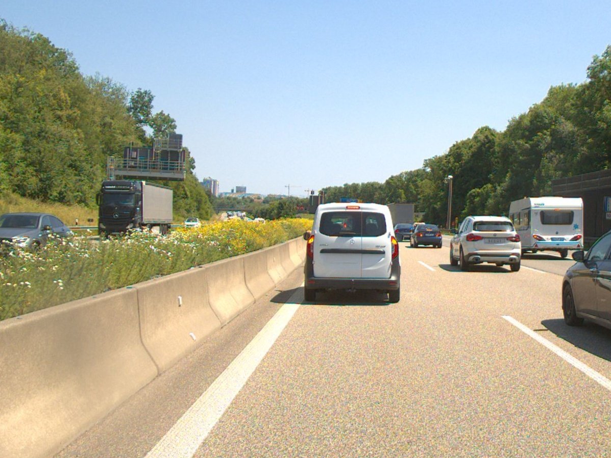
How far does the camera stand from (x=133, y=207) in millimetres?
58137

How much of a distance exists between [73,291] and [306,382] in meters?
2.23

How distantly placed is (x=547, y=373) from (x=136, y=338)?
4.04 meters

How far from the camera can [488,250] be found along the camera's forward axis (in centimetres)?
2457

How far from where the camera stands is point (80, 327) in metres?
6.34

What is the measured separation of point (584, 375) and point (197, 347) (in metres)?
4.34

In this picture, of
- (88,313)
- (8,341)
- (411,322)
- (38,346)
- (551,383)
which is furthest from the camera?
(411,322)

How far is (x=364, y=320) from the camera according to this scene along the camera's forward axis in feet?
41.5

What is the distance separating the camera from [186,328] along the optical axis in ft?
31.7

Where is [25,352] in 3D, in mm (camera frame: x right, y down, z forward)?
(-1738, 733, 5336)

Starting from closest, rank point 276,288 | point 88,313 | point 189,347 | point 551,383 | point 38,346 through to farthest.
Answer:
point 38,346, point 88,313, point 551,383, point 189,347, point 276,288

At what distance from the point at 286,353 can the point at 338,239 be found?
206 inches

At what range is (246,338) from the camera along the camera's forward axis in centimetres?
1060

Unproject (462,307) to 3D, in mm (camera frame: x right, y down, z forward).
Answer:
(2787, 1339, 14526)

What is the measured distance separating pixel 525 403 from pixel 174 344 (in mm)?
3820

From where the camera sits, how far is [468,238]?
82.4 ft

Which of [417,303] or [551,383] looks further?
[417,303]

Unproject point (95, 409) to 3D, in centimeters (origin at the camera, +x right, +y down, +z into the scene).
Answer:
(-151, 125, 616)

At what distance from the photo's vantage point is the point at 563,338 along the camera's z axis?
10559 mm

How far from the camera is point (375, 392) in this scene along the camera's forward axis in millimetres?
7280

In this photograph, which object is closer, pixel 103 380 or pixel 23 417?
pixel 23 417

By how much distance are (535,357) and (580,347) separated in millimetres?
1136

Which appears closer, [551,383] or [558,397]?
[558,397]
